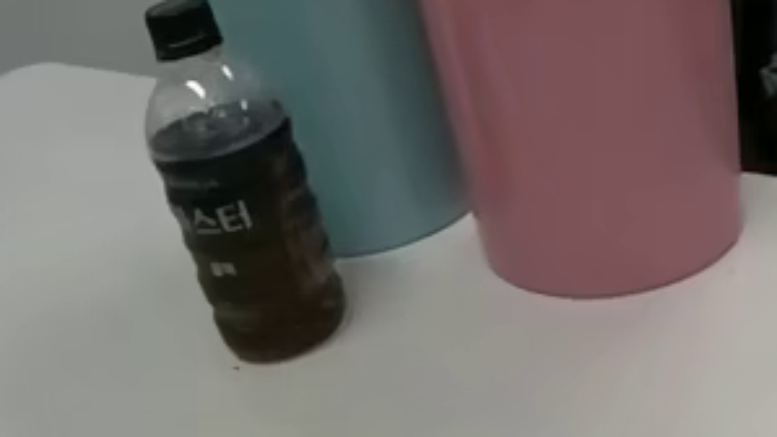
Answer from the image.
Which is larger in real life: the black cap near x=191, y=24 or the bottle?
The bottle.

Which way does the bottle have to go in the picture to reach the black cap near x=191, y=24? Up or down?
Up.

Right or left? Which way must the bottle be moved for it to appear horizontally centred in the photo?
Right.

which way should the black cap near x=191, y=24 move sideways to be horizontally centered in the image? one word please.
Right.

